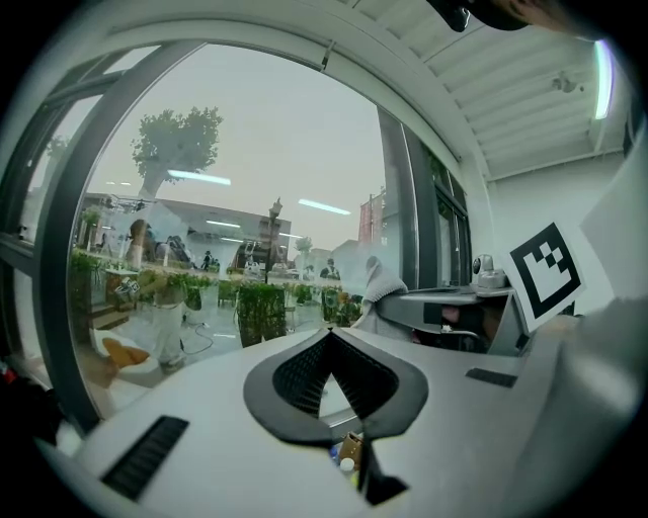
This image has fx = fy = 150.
> How much more depth does the point at (394, 247) have than the point at (428, 236) in inches?
Depth difference is 7.1 in.
> Is it the case that the point at (350, 207) lies farther from the camera than the point at (235, 159)? (Y/N)
Y
> i need the depth for the point at (440, 216)
In inches, please.
42.7 in or so.
